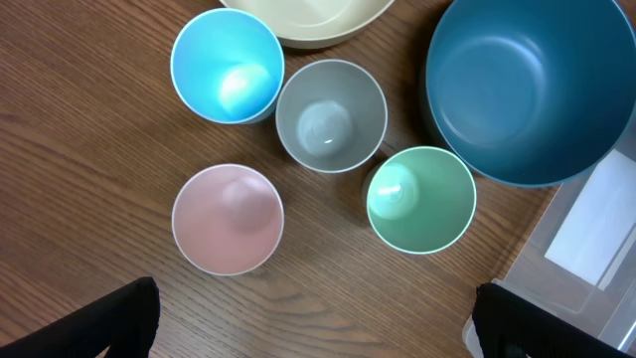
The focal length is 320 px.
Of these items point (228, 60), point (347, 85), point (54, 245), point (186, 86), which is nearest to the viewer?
point (186, 86)

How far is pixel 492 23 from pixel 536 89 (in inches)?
3.03

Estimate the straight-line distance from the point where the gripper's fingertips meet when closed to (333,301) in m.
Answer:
0.232

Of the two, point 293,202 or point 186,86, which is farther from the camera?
point 293,202

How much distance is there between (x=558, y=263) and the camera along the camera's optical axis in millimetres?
313

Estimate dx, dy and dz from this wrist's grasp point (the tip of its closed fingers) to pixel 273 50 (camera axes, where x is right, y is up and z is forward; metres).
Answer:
(-0.033, 0.128, 0.138)

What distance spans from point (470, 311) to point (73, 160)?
40.6 centimetres

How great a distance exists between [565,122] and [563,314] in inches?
7.41

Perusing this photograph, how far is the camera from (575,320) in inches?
12.48

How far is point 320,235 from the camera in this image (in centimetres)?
30.8

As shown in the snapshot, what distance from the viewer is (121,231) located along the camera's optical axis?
0.301m

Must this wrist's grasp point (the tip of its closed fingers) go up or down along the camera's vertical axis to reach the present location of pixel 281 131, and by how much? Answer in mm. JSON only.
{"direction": "up", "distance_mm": 68}

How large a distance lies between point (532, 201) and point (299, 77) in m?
0.256

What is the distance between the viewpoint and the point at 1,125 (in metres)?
0.292

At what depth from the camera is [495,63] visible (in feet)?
1.003

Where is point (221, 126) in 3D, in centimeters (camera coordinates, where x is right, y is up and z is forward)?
(-9.2, 5.0, 30.0)

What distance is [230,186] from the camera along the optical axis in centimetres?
29.3

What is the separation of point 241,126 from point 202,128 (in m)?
0.037

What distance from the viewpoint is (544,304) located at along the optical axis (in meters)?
0.315

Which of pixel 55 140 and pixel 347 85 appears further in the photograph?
pixel 55 140

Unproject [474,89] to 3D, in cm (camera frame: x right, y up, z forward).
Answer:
(14.7, 8.7, 30.6)

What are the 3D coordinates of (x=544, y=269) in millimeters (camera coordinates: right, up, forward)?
(220, -88, 313)

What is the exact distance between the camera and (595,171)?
1.014ft

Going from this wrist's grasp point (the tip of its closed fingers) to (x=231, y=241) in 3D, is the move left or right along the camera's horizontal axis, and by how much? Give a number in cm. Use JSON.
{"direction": "left", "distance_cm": 7.4}

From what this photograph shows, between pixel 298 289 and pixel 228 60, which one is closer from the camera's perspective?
pixel 228 60

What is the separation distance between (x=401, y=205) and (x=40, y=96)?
349mm

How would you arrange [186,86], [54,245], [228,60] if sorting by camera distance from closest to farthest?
[186,86]
[228,60]
[54,245]
